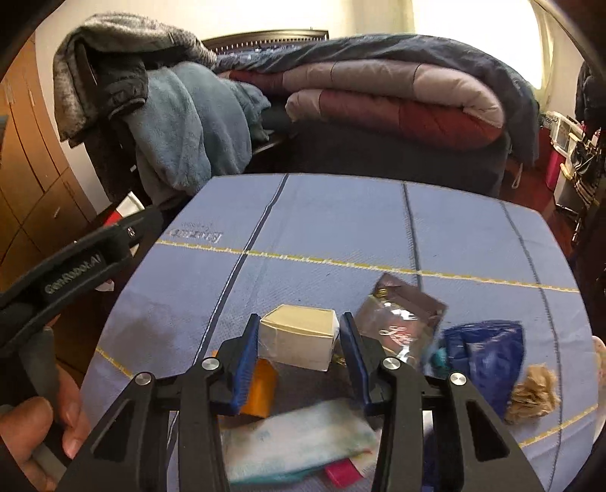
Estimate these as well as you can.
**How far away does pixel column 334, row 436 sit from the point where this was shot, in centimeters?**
10.5

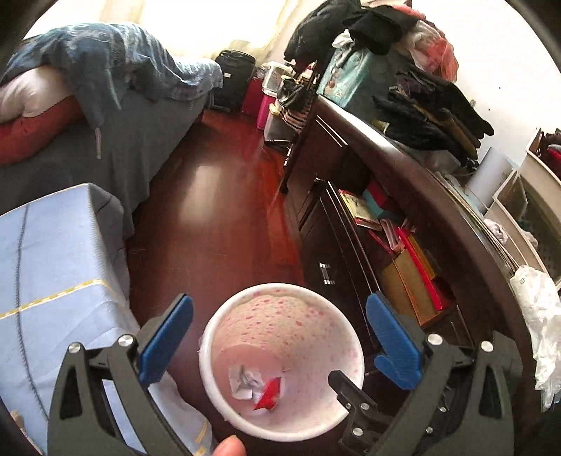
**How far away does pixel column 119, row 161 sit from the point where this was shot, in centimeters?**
40.3

